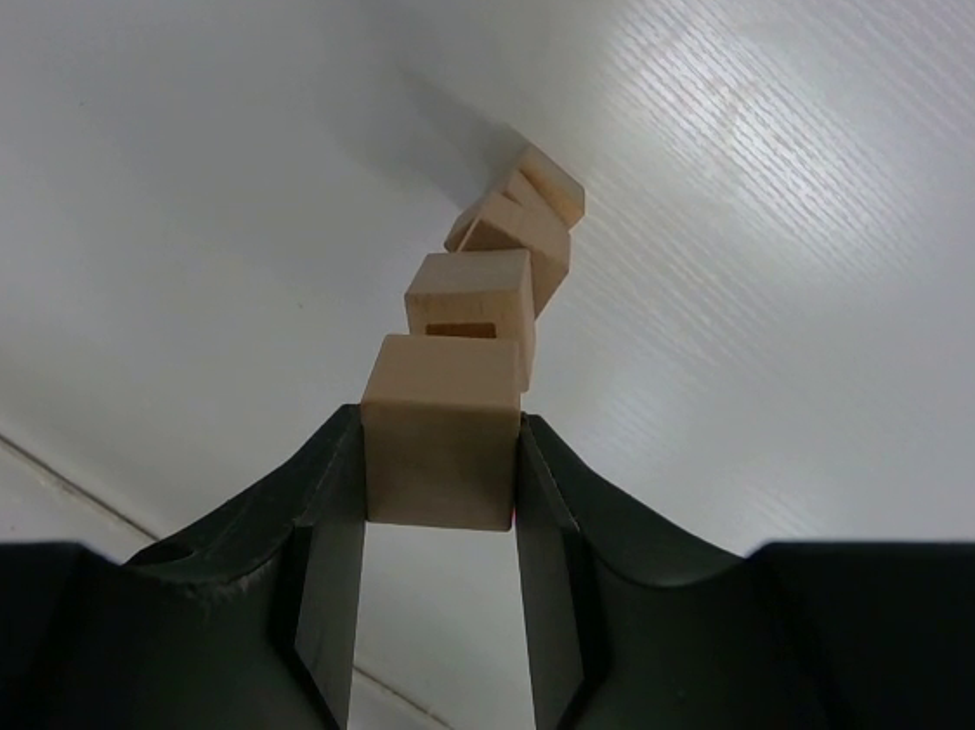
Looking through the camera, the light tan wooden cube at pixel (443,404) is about 5 inches away.
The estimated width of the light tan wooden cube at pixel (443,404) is 1 inch.
